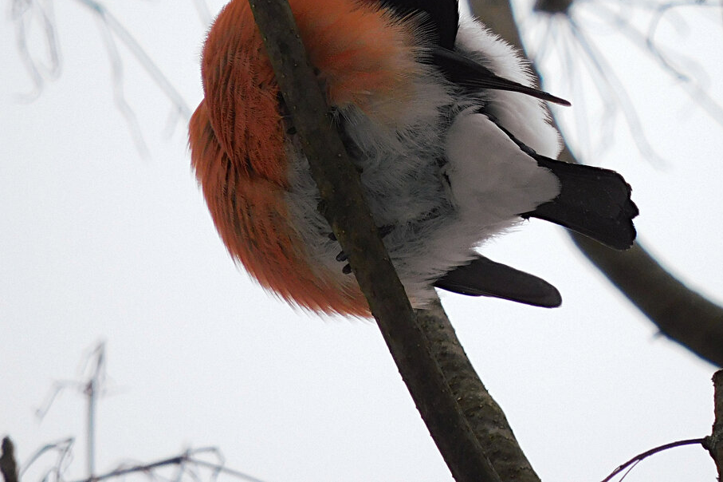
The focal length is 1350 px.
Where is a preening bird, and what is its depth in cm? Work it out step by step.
Pixel: (397, 132)
Opposite edges: (202, 60), (631, 241)
Size in the image = √((631 - 202)² + (241 - 60)²) = 466 px
Physical size ≈ 12.8 cm
Distance from the camera = focal length · physical size / size in the image = 1350 · 12.8 / 466 = 37.1 cm
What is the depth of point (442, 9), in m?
0.382
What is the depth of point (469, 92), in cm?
37.6
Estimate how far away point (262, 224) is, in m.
0.369
